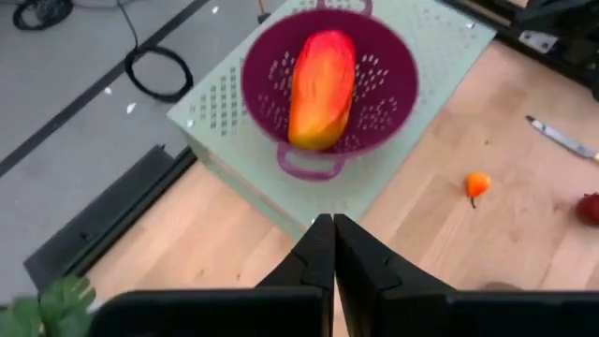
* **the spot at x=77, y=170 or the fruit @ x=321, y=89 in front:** fruit @ x=321, y=89
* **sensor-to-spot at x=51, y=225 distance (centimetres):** 127.2
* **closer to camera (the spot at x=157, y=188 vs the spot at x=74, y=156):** spot at x=157, y=188
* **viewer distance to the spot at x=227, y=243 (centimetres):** 43.0
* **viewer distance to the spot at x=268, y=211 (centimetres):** 44.4
